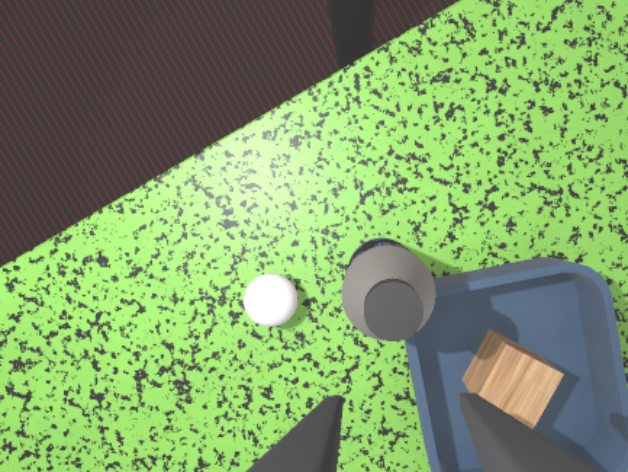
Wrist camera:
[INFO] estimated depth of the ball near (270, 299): 37.3 cm.
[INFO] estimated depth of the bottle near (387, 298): 23.6 cm.
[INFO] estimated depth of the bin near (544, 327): 39.0 cm.
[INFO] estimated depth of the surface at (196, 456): 43.0 cm.
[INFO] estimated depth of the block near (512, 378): 34.6 cm.
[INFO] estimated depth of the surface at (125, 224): 42.6 cm.
